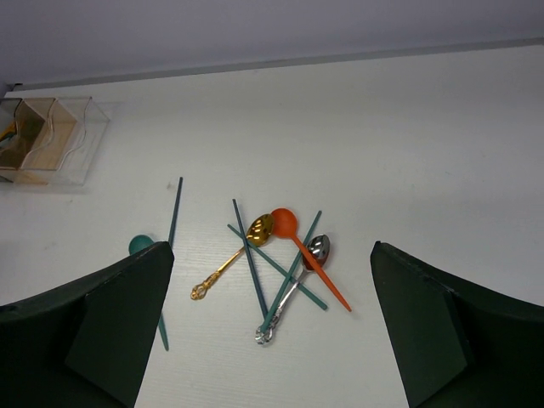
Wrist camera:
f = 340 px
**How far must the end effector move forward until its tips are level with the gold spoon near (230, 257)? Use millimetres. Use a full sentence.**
The approach depth from the fingertips to the gold spoon near (230, 257) is about 176 mm.

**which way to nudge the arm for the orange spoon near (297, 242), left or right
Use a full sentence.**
To reach the orange spoon near (297, 242), the hand has to go right.

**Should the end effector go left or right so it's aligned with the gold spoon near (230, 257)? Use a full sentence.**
Aligning the TCP with the gold spoon near (230, 257) requires a shift to the left.

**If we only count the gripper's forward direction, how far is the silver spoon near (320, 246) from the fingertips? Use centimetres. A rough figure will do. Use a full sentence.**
Counting only the direction the gripper points, the silver spoon near (320, 246) is ahead of the jaw tips by 17 cm.

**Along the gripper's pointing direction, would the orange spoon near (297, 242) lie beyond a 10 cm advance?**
yes

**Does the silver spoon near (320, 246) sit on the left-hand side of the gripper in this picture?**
no

